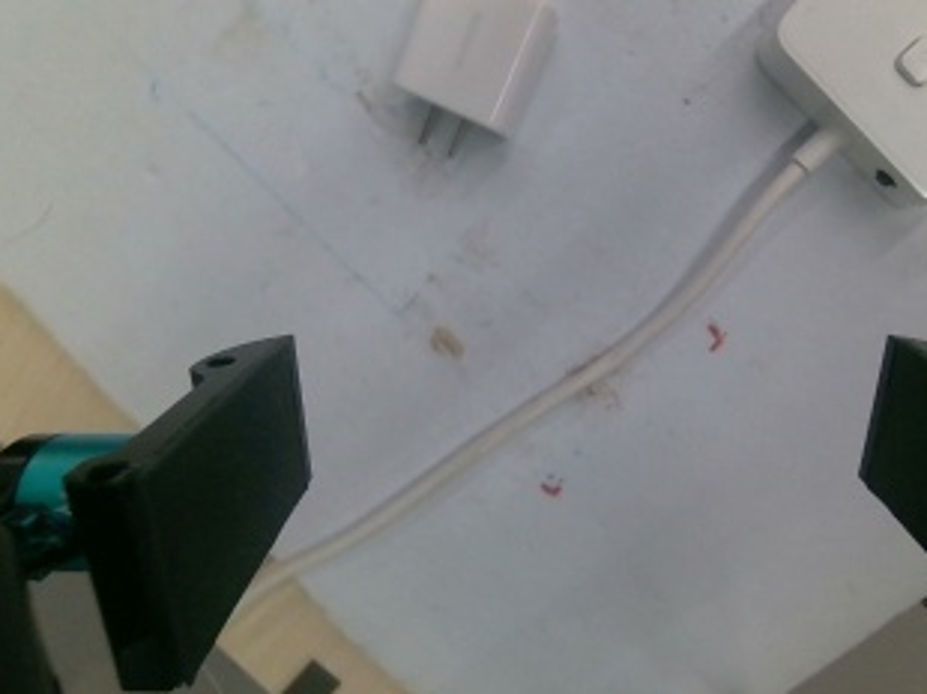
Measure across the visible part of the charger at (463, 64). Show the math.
Physical size: about 4.6 cm
Endpoints: (409, 45), (530, 89)
Size in the image = sqrt((530 - 409)^2 + (89 - 45)^2) = 129 px
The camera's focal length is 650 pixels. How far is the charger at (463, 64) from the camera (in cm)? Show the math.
Distance from the camera = focal length * physical size / size in the image = 650 * 4.6 / 129 = 23.2 cm
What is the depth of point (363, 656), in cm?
31.6
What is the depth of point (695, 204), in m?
0.255
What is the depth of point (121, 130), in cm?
28.4
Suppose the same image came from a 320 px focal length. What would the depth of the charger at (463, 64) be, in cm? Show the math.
Distance from the camera = focal length * physical size / size in the image = 320 * 4.6 / 129 = 11.4 cm
